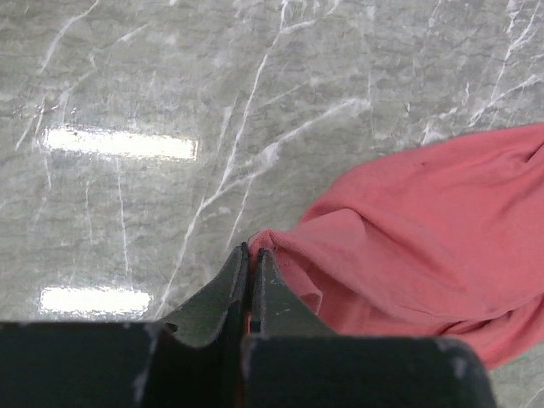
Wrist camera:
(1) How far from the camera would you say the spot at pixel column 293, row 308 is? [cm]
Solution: 8.8 cm
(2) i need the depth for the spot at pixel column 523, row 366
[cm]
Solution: 34.5 cm
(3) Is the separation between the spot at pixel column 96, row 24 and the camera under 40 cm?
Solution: yep
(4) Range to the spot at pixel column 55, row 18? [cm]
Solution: 27.2 cm
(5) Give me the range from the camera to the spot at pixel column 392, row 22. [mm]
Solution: 318 mm
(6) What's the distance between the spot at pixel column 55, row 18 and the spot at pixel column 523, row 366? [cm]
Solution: 47.2 cm
